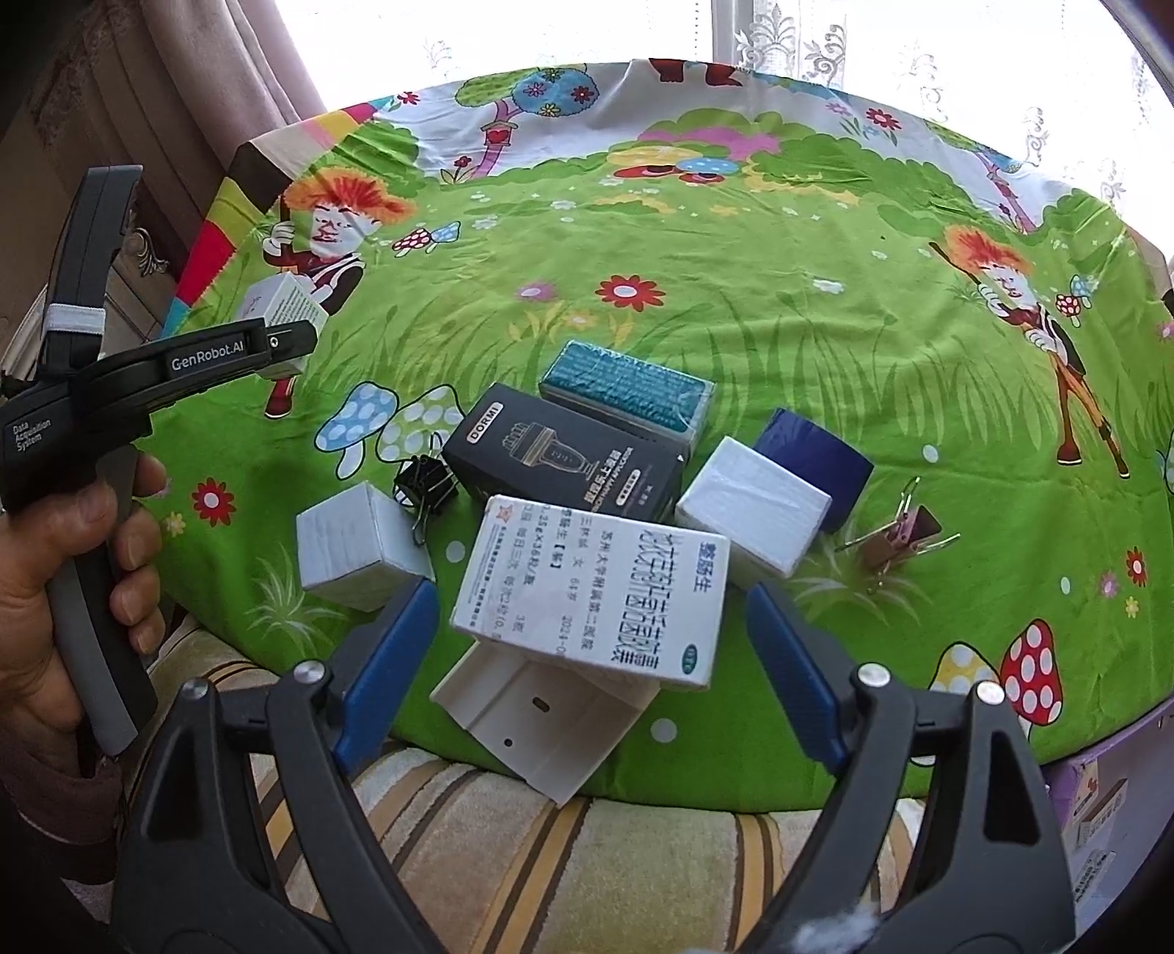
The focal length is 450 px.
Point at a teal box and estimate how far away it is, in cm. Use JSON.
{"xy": [628, 388], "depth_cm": 18.5}
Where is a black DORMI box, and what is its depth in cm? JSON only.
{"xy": [565, 456], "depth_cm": 16.0}
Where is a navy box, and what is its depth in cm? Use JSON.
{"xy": [815, 458], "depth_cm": 16.3}
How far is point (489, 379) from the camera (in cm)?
23.2
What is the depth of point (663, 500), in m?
0.15
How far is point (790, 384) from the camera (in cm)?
21.0
